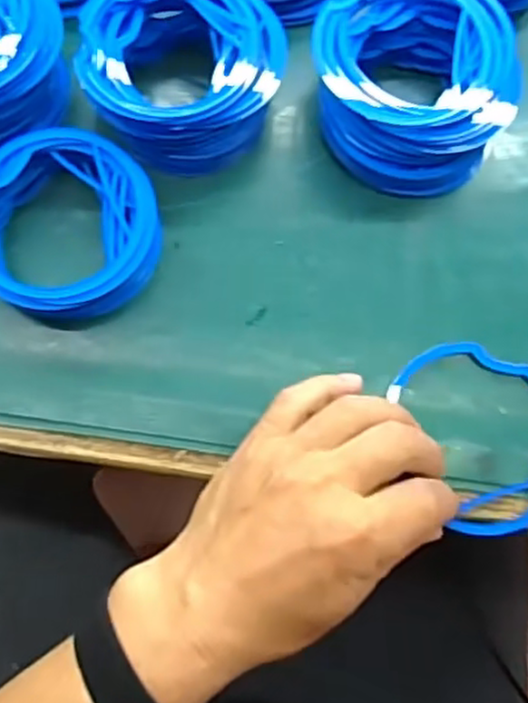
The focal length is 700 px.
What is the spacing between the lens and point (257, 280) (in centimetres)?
38.4

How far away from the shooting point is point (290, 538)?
306 mm

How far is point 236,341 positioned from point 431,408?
4.26 inches

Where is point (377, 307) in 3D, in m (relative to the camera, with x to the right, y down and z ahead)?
(0.062, -0.025, 0.391)

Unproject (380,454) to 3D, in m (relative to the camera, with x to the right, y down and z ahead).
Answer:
(0.050, 0.044, 0.319)

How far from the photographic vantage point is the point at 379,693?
0.512 metres

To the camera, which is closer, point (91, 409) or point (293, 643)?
point (293, 643)

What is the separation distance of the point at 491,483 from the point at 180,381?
0.165 metres

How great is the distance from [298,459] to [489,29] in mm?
249

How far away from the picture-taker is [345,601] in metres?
0.317

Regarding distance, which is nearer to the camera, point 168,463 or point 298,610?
point 298,610

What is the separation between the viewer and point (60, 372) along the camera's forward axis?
365 mm

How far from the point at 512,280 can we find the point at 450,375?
66mm

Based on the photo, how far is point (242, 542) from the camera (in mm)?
313

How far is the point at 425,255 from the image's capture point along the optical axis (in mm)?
398

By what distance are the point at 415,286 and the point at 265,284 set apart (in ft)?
0.274

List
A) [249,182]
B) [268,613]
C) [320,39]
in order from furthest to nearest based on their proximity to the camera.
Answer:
[249,182] → [320,39] → [268,613]

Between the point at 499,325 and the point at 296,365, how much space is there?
11.5 cm

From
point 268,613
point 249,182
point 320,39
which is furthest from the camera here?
point 249,182

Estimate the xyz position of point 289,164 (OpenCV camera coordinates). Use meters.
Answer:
(0.015, -0.109, 0.401)

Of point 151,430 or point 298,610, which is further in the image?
point 151,430

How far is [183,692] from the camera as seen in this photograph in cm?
30.9

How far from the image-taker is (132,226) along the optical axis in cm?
35.5
